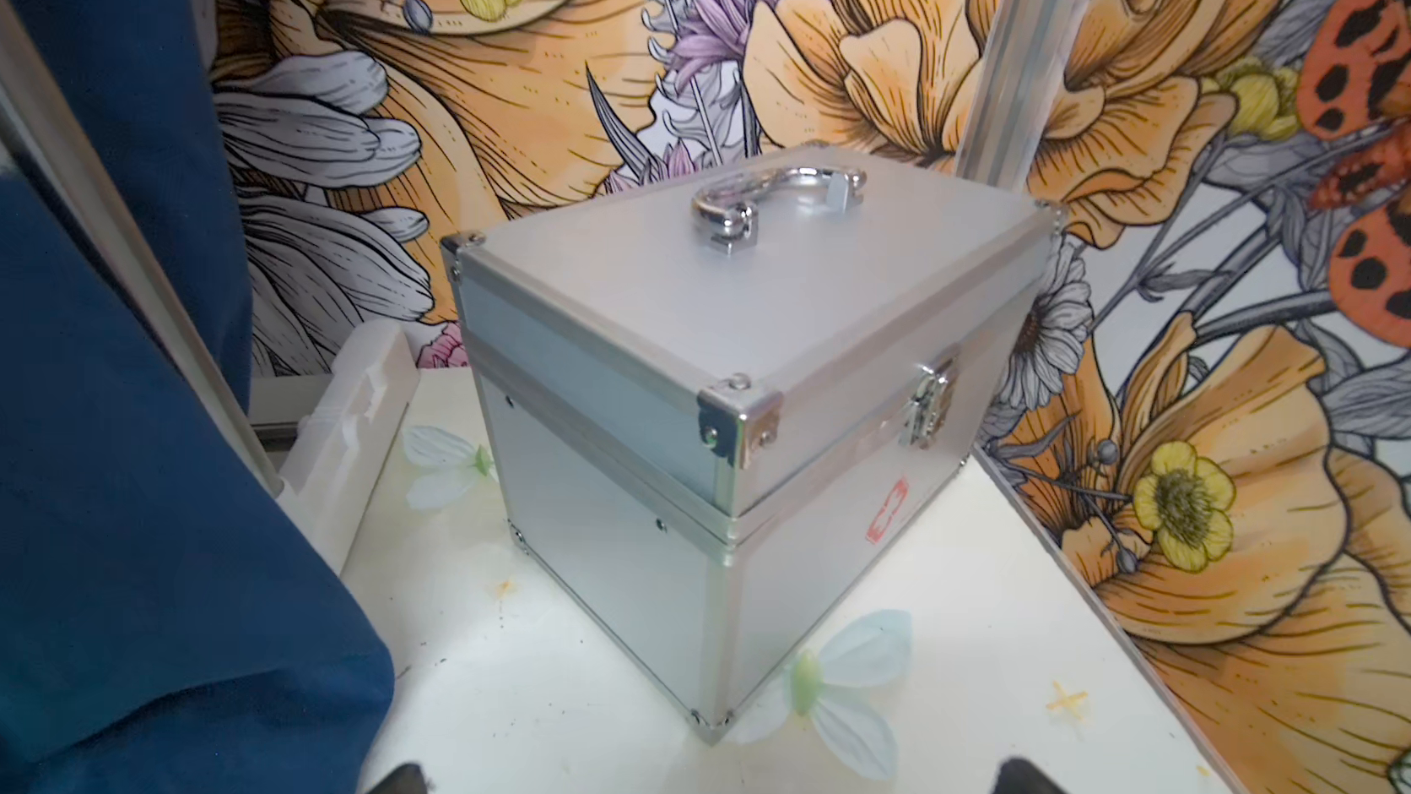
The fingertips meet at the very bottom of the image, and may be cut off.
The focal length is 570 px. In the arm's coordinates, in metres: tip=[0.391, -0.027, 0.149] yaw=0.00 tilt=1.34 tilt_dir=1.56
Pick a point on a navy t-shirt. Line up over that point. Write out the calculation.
Navy t-shirt: at (90, 546)
Going straight down, the gripper lands: below the image
Error right in the image ~ -0.174 m
Error up in the image ~ 0.066 m
Image right, in the arm's axes = (cos(yaw), sin(yaw)) = (cos(0.00), sin(0.00)) = (1.000, 0.000)
Image up, in the arm's axes = (-sin(yaw), cos(yaw)) = (0.000, 1.000)
Move = error right * image right + error up * image up = -0.174 * (1.000, 0.000) + 0.066 * (0.000, 1.000) = (-0.174, 0.066) m
Goal = tip + move = (0.391, -0.027) + (-0.174, 0.066) = (0.217, 0.039) m
Distance to move = sqrt((-0.174)**2 + 0.066**2) = 0.186 m
Lined up to begin with (within 0.02 m)? 0.186 >= 0.02, so no
